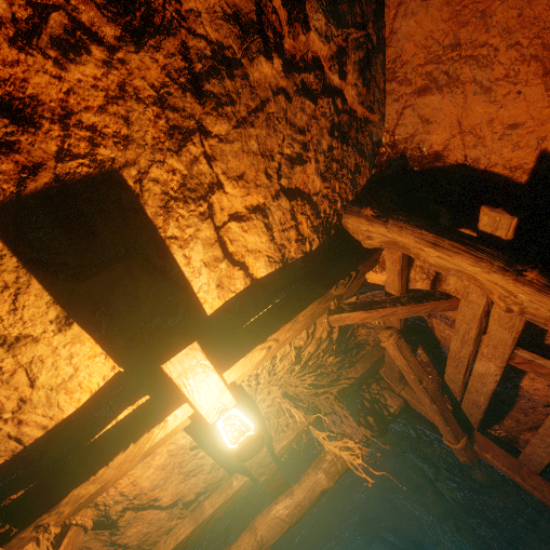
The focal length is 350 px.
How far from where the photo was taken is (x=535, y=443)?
330 centimetres

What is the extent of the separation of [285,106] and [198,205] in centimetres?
95

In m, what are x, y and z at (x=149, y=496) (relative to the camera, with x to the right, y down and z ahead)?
(-1.28, 2.26, 3.37)

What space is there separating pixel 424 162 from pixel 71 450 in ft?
12.4

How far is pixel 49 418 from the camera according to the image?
237 cm

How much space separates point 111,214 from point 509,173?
283cm

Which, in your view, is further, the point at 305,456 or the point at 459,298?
the point at 305,456

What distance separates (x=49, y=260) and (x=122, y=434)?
1368mm

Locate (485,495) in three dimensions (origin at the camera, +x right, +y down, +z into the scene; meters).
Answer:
(3.56, 3.72, 5.51)

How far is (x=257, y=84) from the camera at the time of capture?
7.47 ft

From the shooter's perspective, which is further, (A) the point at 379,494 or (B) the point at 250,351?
(A) the point at 379,494

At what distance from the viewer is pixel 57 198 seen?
1.84 m

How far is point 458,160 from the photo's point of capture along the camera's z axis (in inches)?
117

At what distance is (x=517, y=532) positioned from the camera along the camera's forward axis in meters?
5.38

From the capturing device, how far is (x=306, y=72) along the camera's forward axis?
2.54 meters

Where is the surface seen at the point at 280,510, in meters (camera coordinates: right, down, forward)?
(0.07, 2.85, 3.97)

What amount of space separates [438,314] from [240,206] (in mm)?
2423

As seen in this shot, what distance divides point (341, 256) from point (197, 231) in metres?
1.53

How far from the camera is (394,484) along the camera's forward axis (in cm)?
833

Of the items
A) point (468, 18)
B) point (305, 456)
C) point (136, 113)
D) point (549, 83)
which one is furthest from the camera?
point (305, 456)

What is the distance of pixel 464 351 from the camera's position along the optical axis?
3.41 metres

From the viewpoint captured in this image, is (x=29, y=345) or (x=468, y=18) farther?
(x=468, y=18)

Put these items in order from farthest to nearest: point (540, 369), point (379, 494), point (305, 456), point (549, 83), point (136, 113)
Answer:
point (379, 494)
point (305, 456)
point (540, 369)
point (549, 83)
point (136, 113)
